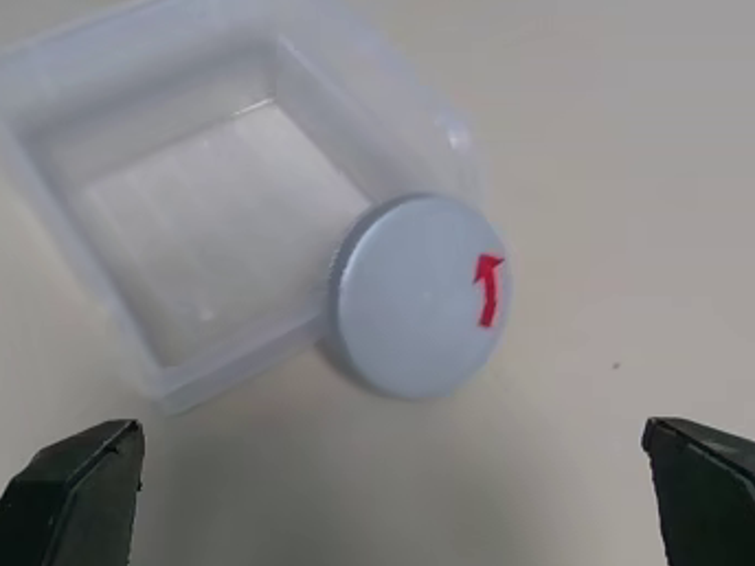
Operator: From where this photo was taken, how far away is the grey cap in centimeters? Digits only.
Robot: 21.1
Operator: need width of the grey cap
Use centimeters. Digits only.
Robot: 4.5
